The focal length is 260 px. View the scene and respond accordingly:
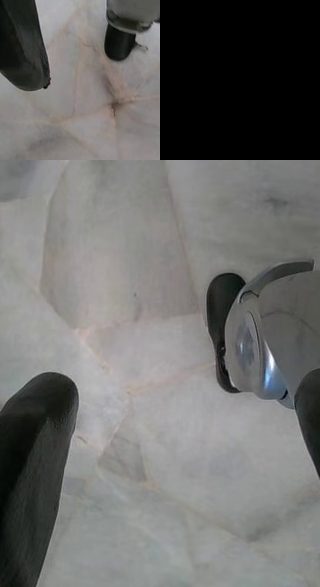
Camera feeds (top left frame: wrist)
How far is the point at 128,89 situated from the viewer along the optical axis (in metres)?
0.609

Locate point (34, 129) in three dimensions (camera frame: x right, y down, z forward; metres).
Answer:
(-0.107, 0.118, 0.615)

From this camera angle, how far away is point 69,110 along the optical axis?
618 millimetres

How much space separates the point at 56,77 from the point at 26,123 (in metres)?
0.130

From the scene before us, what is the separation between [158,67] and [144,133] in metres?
0.162

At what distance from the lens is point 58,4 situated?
663mm

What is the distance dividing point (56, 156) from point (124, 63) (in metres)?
0.275

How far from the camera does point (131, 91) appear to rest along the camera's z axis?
608 millimetres

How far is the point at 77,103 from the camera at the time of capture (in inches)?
24.35

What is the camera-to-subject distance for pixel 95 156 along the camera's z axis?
588mm

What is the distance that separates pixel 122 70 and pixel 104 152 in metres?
0.200

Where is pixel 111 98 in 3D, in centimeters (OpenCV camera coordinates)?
(7.7, 4.5, 61.1)

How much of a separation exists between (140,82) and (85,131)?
17.7cm

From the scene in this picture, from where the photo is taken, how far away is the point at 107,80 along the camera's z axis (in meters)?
0.619

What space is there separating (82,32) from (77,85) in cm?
13.1

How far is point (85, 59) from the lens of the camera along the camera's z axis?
2.080ft

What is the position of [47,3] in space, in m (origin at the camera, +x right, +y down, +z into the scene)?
(-0.078, -0.187, 0.668)

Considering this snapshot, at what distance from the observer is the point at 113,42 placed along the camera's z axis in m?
0.602
